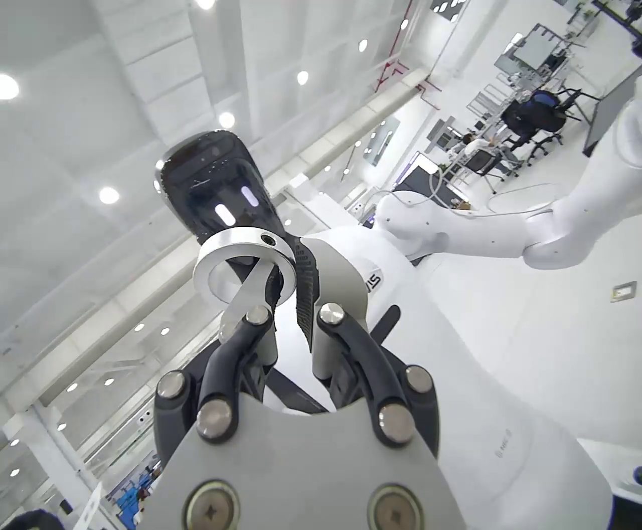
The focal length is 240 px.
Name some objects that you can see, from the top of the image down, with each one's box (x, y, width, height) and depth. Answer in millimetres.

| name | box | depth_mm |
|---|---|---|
| whiteboard | [513, 25, 50, 45] | 3197 |
| black office chair | [502, 88, 98, 79] | 2859 |
| black office chair | [465, 149, 40, 45] | 4050 |

